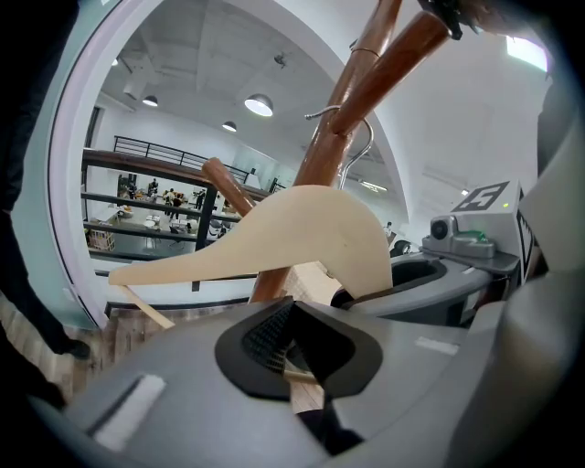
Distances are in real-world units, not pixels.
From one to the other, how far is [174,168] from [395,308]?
91.7 cm

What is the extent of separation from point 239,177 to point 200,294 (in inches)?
269.31

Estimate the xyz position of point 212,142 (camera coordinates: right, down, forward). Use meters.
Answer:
(-3.573, -3.990, 4.989)

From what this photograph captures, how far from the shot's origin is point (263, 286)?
142 millimetres

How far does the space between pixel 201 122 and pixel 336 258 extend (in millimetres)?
7386

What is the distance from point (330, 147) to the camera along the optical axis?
0.11 metres

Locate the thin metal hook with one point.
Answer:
(369,143)

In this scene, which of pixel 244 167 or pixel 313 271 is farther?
pixel 244 167

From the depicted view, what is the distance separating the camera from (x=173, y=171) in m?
0.55

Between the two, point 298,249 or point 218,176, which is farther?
point 218,176

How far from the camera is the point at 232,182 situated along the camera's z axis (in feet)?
0.36

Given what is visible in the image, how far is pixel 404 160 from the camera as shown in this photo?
2.02m

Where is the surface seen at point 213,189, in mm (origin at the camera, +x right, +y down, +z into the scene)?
(-461, -244, 718)

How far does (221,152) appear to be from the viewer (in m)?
5.47

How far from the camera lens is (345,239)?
8.1 centimetres

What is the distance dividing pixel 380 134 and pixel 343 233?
2081 mm

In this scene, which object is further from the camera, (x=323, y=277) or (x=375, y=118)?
(x=375, y=118)

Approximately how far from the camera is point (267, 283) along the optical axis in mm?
140
